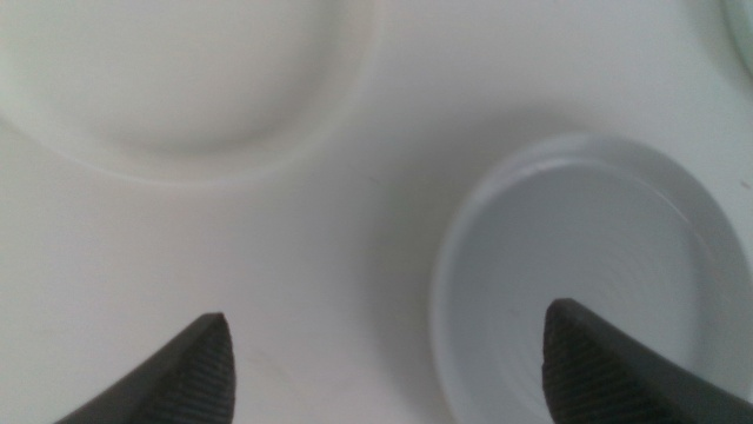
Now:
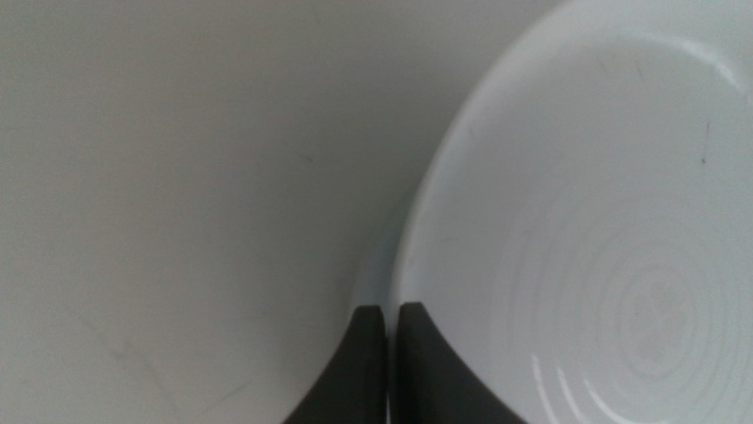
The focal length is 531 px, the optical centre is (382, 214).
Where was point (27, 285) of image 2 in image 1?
[162, 316]
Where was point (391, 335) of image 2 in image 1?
on the gripper
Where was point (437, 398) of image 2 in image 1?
on the gripper
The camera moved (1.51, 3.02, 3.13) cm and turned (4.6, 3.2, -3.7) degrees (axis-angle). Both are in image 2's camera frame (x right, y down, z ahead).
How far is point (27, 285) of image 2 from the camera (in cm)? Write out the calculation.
Same point in image 1: (162, 316)
Lens distortion: small
Without the rotation = (162, 316) rotated by (-4.6, -3.2, 3.7) degrees = (114, 348)
Shift in x = 114 - 27 = 87 px
Pixels from centre = 114 - 382 = -268 px
Depth = (focal length * move right - pixels from centre * move ahead) / shift = (531 * 1.51 - (-268) * 3.13) / 87 = (801.81 - (-838.84)) / 87 = 1640.65 / 87 = 18.9 cm
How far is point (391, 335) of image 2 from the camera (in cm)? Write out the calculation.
Same point in image 1: it moves with the camera, so can't triangulate
Depth by eye: about 11.9 cm
